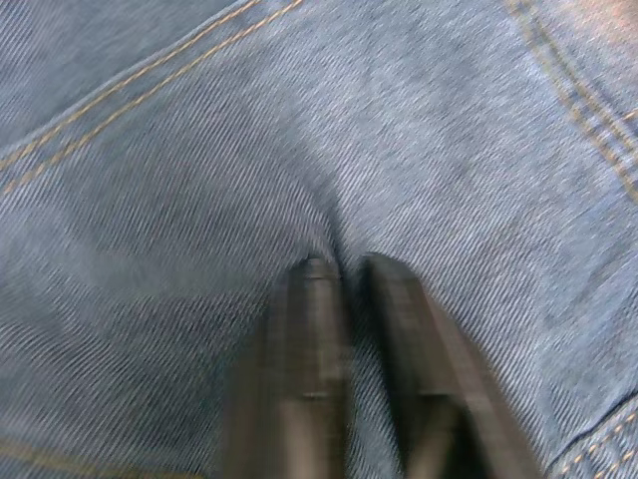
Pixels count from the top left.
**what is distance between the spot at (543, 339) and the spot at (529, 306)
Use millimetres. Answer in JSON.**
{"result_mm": 9}

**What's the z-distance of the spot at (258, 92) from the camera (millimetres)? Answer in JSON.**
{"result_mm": 104}

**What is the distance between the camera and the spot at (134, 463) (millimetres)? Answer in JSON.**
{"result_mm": 84}

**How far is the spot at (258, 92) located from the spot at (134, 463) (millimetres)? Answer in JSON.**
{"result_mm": 94}

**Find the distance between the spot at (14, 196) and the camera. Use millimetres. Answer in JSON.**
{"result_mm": 94}

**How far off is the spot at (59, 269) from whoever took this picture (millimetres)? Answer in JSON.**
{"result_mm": 93}

